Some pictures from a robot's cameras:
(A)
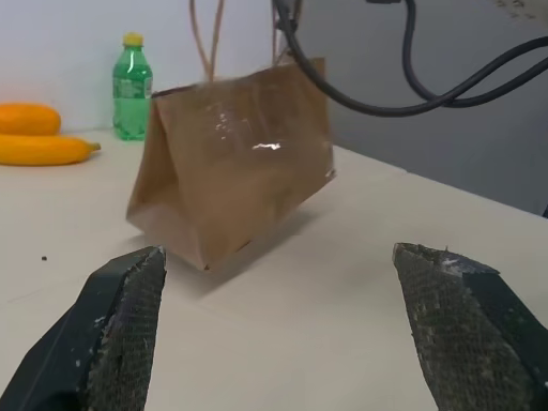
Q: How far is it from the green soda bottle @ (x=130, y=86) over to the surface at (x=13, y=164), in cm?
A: roughly 21.0cm
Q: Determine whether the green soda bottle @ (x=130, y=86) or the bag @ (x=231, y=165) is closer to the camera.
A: the bag
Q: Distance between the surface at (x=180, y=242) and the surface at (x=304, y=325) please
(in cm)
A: roughly 11.0cm
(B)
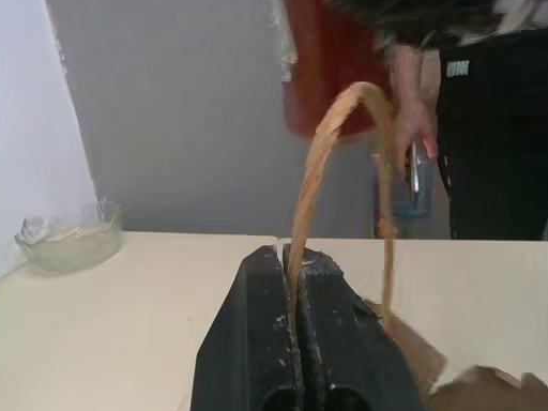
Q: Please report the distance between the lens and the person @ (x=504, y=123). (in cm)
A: roughly 90.7cm
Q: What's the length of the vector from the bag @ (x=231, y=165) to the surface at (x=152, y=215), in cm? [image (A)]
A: roughly 7.3cm
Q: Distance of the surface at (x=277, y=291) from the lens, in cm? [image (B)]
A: roughly 7.2cm
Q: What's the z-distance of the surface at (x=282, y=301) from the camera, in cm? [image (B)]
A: roughly 7.0cm
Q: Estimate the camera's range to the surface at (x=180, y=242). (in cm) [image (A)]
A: roughly 31.2cm
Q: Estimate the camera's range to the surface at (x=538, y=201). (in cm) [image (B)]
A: roughly 92.0cm
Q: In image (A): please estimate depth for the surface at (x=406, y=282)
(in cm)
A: roughly 9.9cm
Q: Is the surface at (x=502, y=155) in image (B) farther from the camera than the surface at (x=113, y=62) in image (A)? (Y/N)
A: Y
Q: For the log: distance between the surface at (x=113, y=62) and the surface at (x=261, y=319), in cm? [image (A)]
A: roughly 57.5cm
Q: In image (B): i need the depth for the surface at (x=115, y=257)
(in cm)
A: roughly 64.8cm
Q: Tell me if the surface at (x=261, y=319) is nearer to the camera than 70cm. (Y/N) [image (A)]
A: Y
